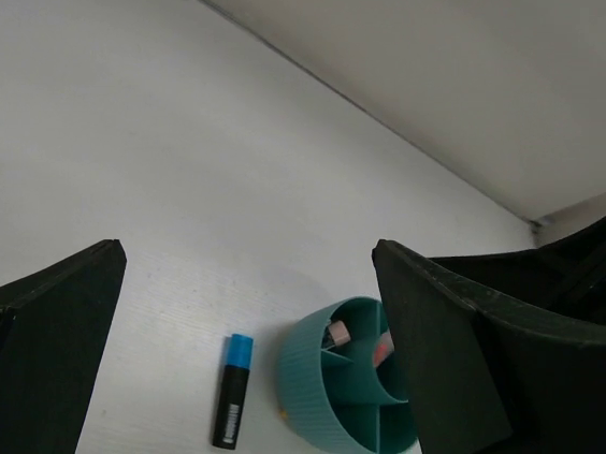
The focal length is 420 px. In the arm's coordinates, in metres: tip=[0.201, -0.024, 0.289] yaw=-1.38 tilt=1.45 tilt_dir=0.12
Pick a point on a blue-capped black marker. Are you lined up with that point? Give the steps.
Blue-capped black marker: at (236, 370)
Spot straight below the gripper: (87, 368)
Gap right in the picture ≈ 0.139 m
Gap up in the picture ≈ 0.007 m
Picture right, in the arm's axes = (cos(yaw), sin(yaw)) = (cos(-1.38), sin(-1.38)) = (0.190, -0.982)
Picture up, in the arm's axes = (-sin(yaw), cos(yaw)) = (0.982, 0.190)
Move = gap right * picture right + gap up * picture up = 0.139 * (0.190, -0.982) + 0.007 * (0.982, 0.190) = (0.033, -0.135) m
Goal = tip + move = (0.201, -0.024) + (0.033, -0.135) = (0.234, -0.159) m
Distance to move = sqrt(0.033^2 + (-0.135)^2) = 0.139 m
Lined up (within 0.02 m)? 0.139 >= 0.02, so no
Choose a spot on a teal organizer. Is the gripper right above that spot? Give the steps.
Teal organizer: at (346, 406)
Spot straight below the gripper: (87, 368)
Gap right in the picture ≈ 0.244 m
Gap up in the picture ≈ -0.024 m
Picture right, in the arm's axes = (cos(yaw), sin(yaw)) = (cos(-1.38), sin(-1.38)) = (0.190, -0.982)
Picture up, in the arm's axes = (-sin(yaw), cos(yaw)) = (0.982, 0.190)
Move = gap right * picture right + gap up * picture up = 0.244 * (0.190, -0.982) + (-0.024) * (0.982, 0.190) = (0.023, -0.244) m
Goal = tip + move = (0.201, -0.024) + (0.023, -0.244) = (0.224, -0.268) m
Distance to move = sqrt(0.023^2 + (-0.244)^2) = 0.245 m
Lined up (within 0.02 m)? 0.245 >= 0.02, so no
